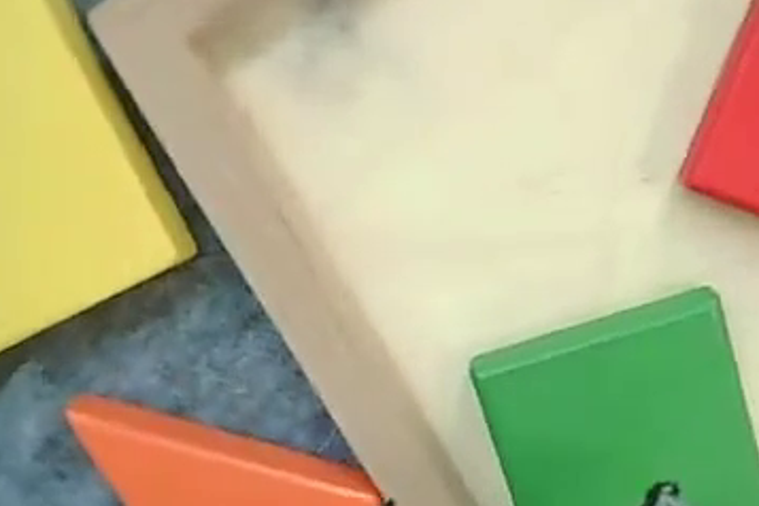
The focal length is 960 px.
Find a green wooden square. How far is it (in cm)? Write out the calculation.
Location: (619, 428)
Edge pixels: (504, 472), (745, 403)
Span in pixels = √((745 − 504)² + (472 − 403)²) = 251 px
Actual span ≈ 3.5 cm
Distance from the camera = focal length × actual span / span in pixels = 960 × 3.5 / 251 = 13.4 cm
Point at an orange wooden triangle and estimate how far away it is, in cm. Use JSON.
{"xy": [226, 502], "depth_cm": 14.6}
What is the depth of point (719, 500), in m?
0.138
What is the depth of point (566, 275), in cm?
13.9
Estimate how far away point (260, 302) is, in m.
0.136
